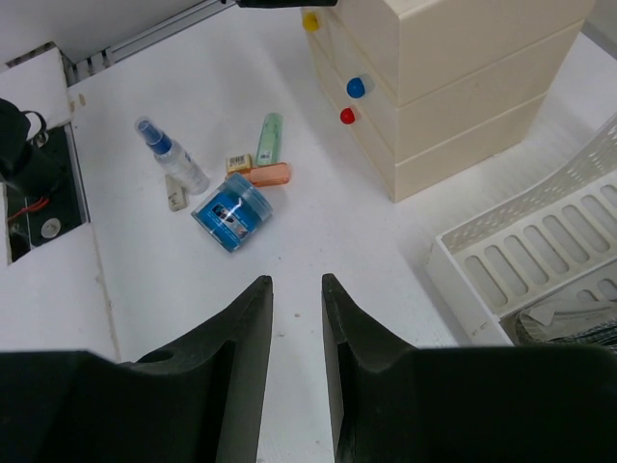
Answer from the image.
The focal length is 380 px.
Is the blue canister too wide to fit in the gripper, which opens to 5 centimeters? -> yes
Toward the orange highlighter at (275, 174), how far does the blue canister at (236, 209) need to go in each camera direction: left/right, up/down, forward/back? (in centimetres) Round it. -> 4 right / 5 up / 6 forward
